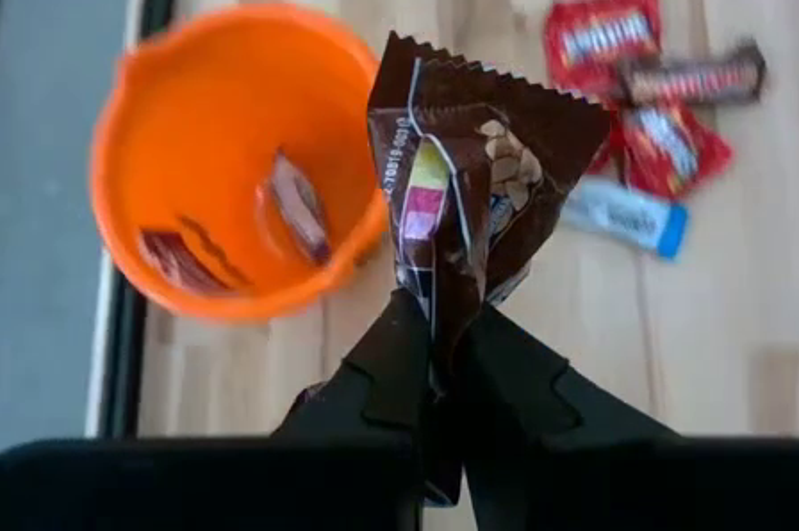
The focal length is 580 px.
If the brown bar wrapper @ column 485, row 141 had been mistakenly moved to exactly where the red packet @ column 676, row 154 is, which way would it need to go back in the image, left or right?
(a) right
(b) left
(b) left
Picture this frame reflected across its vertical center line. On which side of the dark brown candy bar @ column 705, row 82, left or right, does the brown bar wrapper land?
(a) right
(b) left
(a) right
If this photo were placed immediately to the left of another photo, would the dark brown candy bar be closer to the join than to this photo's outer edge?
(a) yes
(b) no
(a) yes
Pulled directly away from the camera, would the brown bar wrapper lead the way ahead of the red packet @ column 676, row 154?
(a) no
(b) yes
(a) no
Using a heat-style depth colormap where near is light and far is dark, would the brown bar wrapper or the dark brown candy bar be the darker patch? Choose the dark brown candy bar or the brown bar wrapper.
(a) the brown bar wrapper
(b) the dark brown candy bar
(b) the dark brown candy bar
